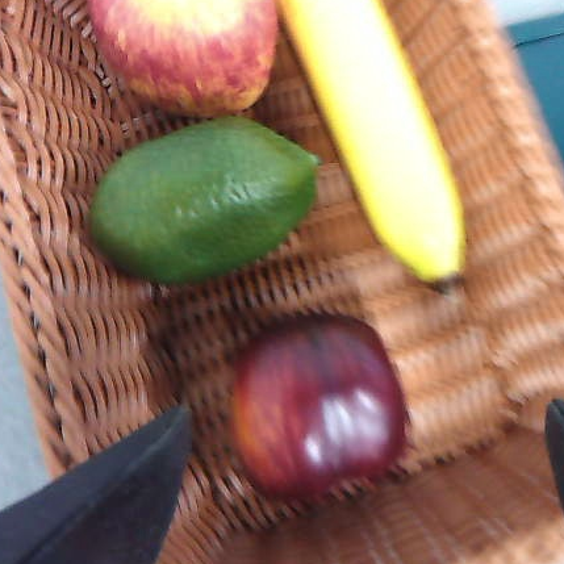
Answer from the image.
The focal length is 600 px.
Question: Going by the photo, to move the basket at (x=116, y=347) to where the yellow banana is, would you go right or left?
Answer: right

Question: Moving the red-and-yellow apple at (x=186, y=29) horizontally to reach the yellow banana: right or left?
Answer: right

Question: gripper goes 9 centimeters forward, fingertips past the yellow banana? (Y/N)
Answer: N

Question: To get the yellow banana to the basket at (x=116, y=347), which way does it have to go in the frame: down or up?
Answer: down

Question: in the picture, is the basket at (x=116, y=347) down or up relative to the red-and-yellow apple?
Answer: down

